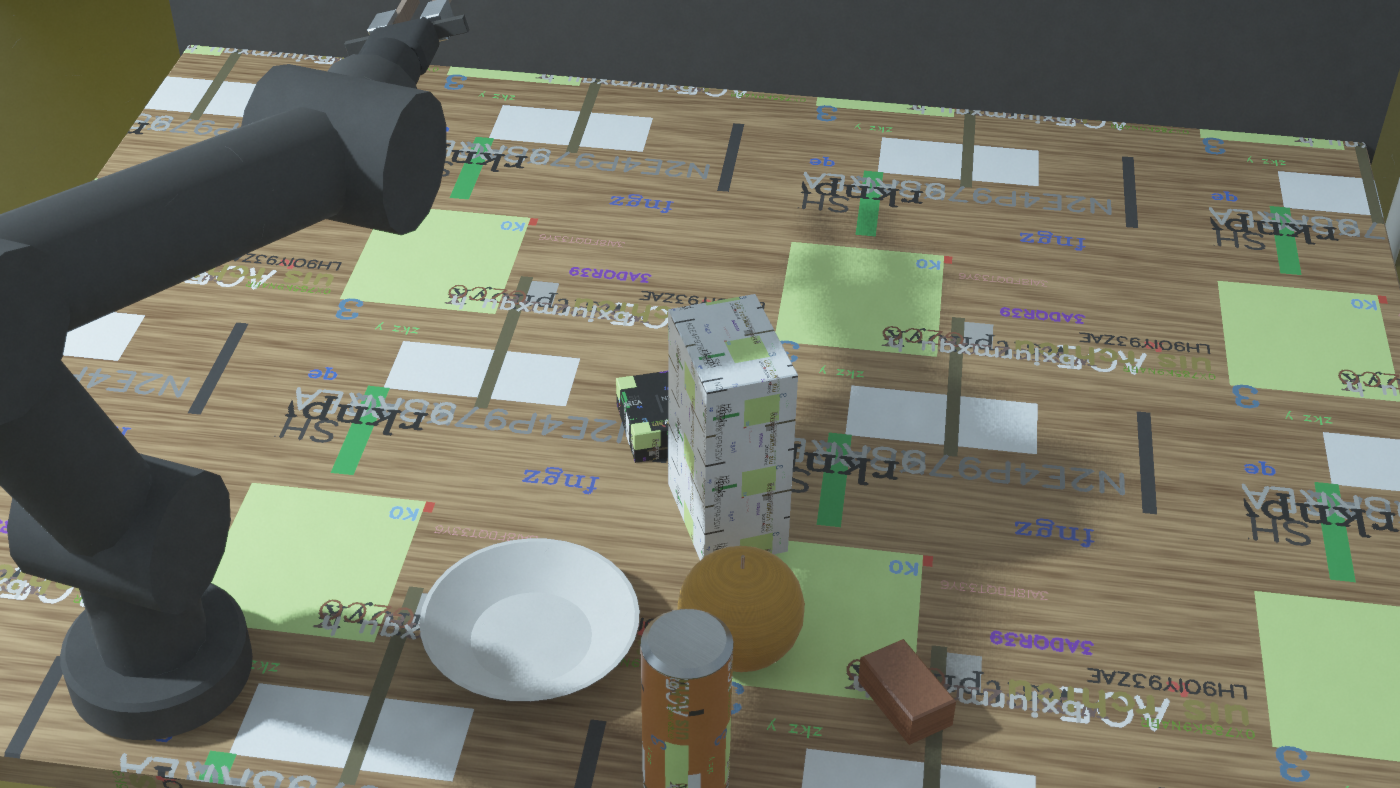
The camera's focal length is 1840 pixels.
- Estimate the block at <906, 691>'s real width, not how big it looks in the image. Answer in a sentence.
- For the block at <906, 691>, the width is 4.0 cm.
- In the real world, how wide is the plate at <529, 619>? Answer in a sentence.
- The plate at <529, 619> measures 14.3 cm across.
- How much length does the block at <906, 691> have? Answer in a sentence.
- The longest side of the block at <906, 691> is approximately 6.5 cm.
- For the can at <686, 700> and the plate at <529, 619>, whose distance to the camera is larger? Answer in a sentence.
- Of the can at <686, 700> and the plate at <529, 619>, the one farther from the camera is the plate.
